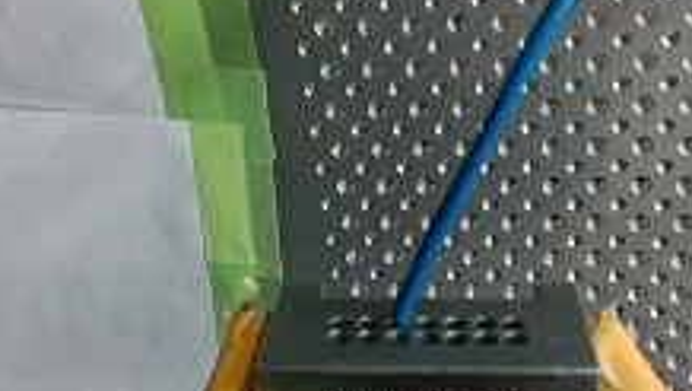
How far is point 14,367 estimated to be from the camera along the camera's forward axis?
593mm

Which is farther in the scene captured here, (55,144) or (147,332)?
(147,332)

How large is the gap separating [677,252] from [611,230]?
0.035 metres

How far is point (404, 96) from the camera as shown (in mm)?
437

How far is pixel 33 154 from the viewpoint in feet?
1.640

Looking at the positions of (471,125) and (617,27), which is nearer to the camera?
(617,27)

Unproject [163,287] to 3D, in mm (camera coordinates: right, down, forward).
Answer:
(-98, 50, 524)

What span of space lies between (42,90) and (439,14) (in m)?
0.201

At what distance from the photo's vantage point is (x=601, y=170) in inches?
17.04

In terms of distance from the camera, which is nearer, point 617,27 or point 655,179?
point 617,27

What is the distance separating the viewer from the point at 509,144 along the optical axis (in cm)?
44.3

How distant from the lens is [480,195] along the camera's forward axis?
45.3cm

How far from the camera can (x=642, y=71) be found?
16.04 inches

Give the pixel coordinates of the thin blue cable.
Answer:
(519, 74)

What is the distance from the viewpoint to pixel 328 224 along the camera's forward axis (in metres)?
0.478

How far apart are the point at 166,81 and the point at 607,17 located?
0.205 m

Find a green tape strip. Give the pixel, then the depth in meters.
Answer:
(198,42), 0.446 meters

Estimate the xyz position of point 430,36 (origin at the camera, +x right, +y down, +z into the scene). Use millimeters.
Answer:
(37, -70, 420)

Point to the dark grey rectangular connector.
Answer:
[420, 354]

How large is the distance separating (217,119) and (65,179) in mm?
96
